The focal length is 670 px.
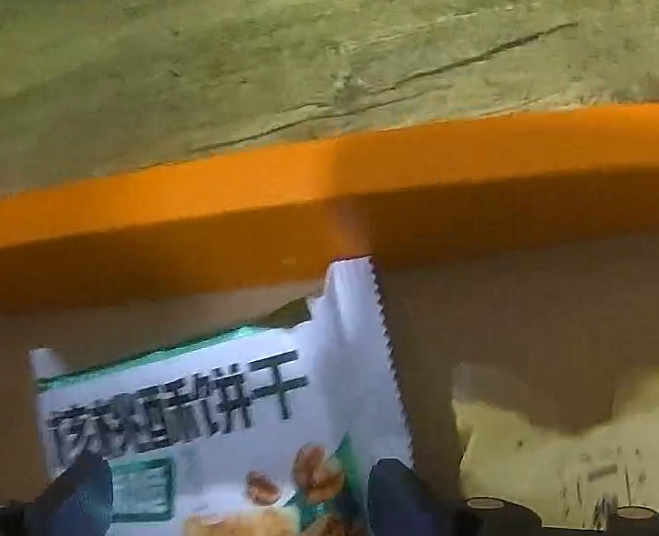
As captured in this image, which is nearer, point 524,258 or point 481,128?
point 481,128

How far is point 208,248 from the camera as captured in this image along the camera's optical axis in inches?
6.99

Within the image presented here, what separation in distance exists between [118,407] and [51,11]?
188 mm

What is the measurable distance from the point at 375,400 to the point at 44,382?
92mm

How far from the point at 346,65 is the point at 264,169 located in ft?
0.252

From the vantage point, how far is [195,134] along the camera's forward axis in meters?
0.228

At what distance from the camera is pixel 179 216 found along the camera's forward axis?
0.162 m

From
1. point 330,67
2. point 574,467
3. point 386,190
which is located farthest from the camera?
point 330,67

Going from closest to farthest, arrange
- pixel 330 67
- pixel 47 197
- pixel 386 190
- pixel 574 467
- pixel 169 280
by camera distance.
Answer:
pixel 574 467 < pixel 386 190 < pixel 47 197 < pixel 169 280 < pixel 330 67

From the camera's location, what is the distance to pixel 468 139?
0.149m

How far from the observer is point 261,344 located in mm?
167

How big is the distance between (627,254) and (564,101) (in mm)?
51

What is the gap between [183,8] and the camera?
243 millimetres

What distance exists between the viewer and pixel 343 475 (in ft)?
0.514

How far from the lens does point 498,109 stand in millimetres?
202

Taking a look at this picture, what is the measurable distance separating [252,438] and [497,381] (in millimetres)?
69

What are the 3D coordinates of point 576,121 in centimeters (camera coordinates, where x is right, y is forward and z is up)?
(5.6, 14.5, 3.3)

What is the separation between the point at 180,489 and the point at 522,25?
17.4 cm

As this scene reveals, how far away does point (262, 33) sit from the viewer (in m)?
0.231

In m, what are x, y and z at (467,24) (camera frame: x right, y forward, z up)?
(0.047, 0.212, 0.080)

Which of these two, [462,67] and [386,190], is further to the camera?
[462,67]

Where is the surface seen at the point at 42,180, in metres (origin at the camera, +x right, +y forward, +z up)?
(-0.108, 0.241, 0.034)

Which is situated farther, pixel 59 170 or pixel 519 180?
pixel 59 170
